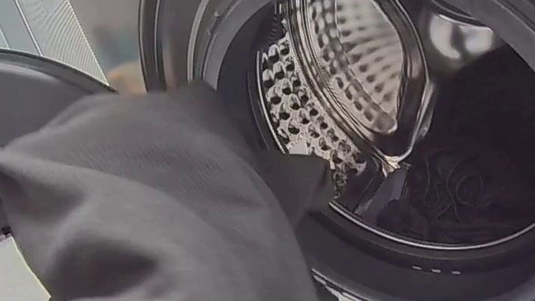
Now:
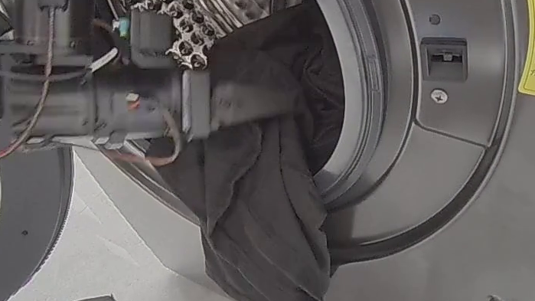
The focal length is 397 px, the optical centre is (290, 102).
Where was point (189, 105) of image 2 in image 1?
moved
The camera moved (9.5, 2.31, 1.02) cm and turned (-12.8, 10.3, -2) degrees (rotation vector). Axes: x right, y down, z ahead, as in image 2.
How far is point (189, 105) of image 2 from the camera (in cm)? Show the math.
Match in image 1: it moved, so can't triangulate
Estimated depth ~ 24.6 cm
